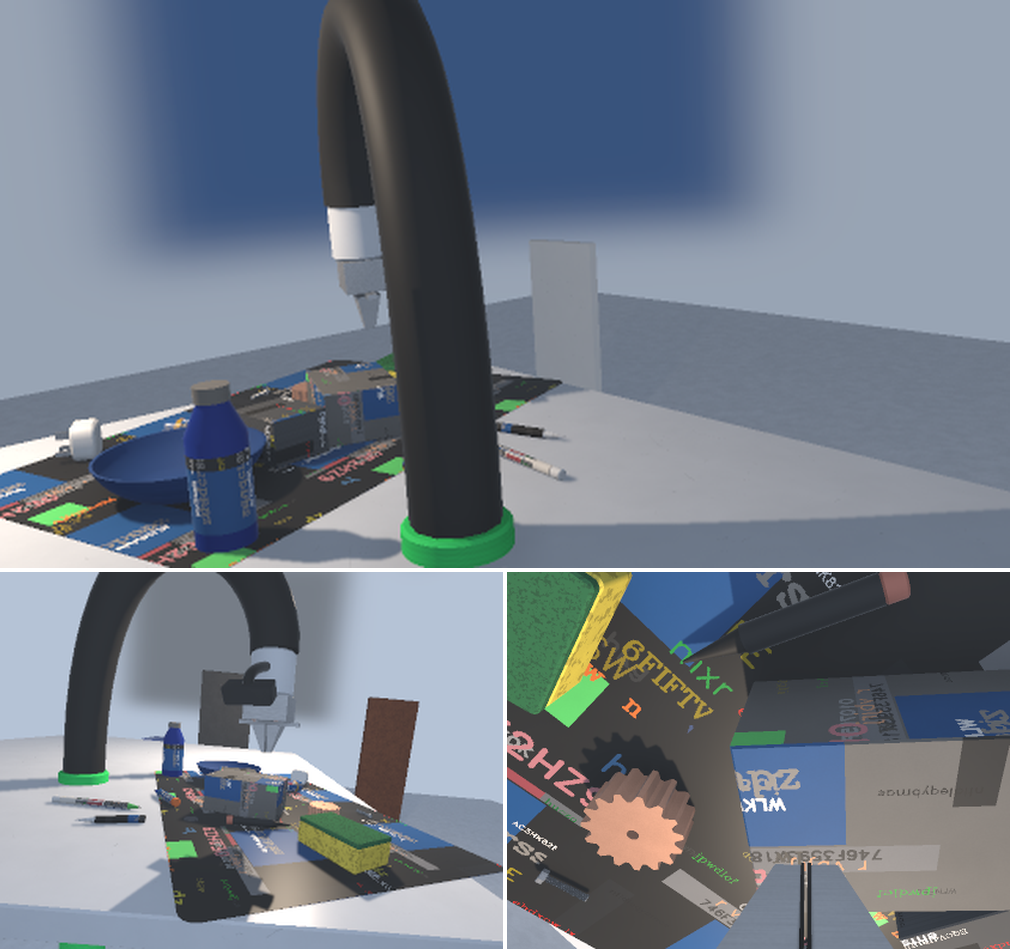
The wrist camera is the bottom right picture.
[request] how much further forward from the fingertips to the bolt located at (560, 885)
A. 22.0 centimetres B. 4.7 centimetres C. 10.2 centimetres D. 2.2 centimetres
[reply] C
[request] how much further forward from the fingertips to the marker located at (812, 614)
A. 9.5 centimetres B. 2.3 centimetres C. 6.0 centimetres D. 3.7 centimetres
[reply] A
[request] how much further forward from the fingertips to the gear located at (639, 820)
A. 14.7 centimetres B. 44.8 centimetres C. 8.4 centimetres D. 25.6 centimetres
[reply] C
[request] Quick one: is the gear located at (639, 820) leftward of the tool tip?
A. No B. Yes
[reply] B
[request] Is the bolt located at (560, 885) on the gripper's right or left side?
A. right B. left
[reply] B
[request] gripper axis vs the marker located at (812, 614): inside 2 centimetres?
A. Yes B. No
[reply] B
